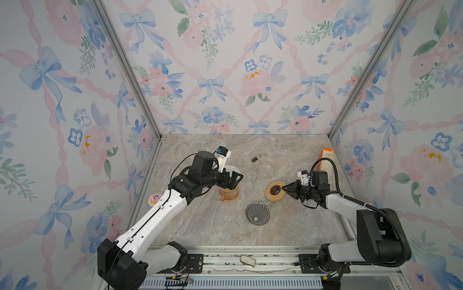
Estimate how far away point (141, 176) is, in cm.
106.6
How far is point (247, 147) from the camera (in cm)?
116.9
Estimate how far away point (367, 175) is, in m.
0.933
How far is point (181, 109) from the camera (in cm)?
110.6
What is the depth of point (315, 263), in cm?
75.2
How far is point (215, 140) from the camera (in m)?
1.206
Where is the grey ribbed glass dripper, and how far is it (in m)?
(257, 213), 0.858 m
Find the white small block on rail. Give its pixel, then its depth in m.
(247, 260), 0.741 m
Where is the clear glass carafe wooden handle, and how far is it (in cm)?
(255, 158), 101.1 cm
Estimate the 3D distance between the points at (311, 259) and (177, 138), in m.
1.013
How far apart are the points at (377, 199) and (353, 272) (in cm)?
35.1
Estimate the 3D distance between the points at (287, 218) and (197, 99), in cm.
81.5
